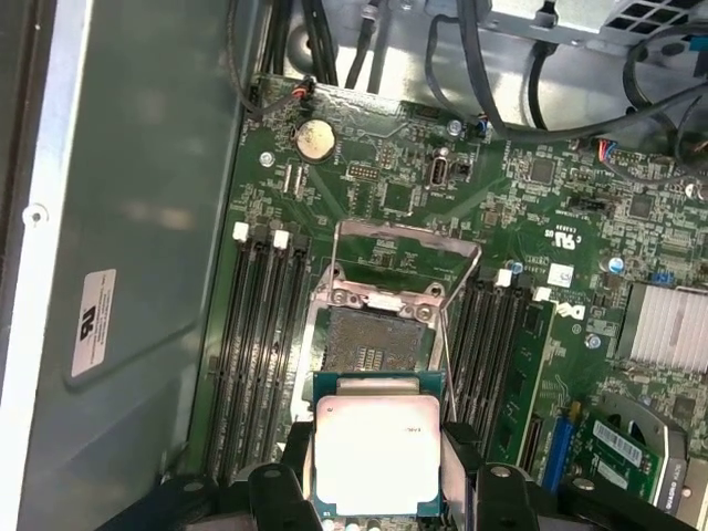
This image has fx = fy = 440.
Operator: Which has more distance from the camera: point (674,486) or point (687,186)?
Robot: Measured from the camera, the farther of point (687,186) and point (674,486) is point (687,186).
Operator: Camera-to-point (239,158) range in m?
Robot: From the lens, point (239,158) is about 0.234 m away.
Operator: Camera-to-point (279,274) range in m?
Robot: The distance from the camera to point (279,274) comes out to 0.236 m.
Operator: Could you tell me how far apart point (301,406) and point (147,306) really are in m?
Robot: Between point (301,406) and point (147,306), the distance is 0.110 m.
Operator: Is it point (100,471) or point (301,406) that's farther from the camera?
Robot: When point (100,471) and point (301,406) are compared by camera distance, the farther is point (301,406).
Operator: Along the viewing direction, how far away is point (147,306) in m?
Robot: The estimated depth of point (147,306) from the camera is 0.166 m.
Operator: How far are point (100,471) and point (674,486) from each other in m?
Robot: Measured point to point, point (100,471) and point (674,486) are 0.224 m apart.
Operator: How much distance lies between point (687,186) and point (239,158), point to point in m?
Robot: Measured in 3D, the distance from point (687,186) to point (239,158) is 0.246 m.
